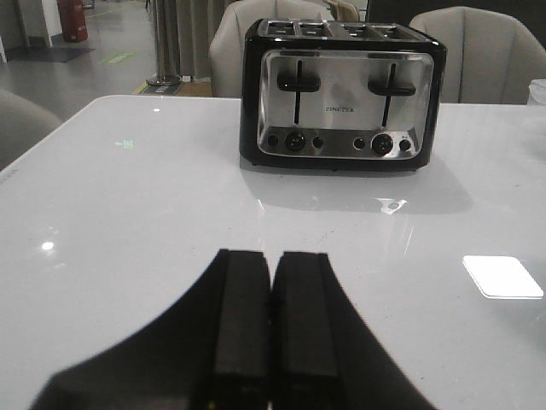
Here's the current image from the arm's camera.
Query: Let me know the depth of the spot at pixel 444,175. [inches]
Result: 23.2 in
Query: Which of the spot at pixel 506,129 and the spot at pixel 526,49 is at the greater distance from the camera?
Result: the spot at pixel 526,49
Query: So how far away from us is the spot at pixel 161,359 in this picture in inches?
Result: 2.7 in
Query: Distance of the spot at pixel 161,359 relative to the spot at pixel 526,49 in inches?
Result: 65.4 in
Query: How far back from the lens is the spot at pixel 515,285 in inches?
Result: 15.0 in
Query: distance from camera to the spot at pixel 111,155 in inches?
Result: 24.0 in
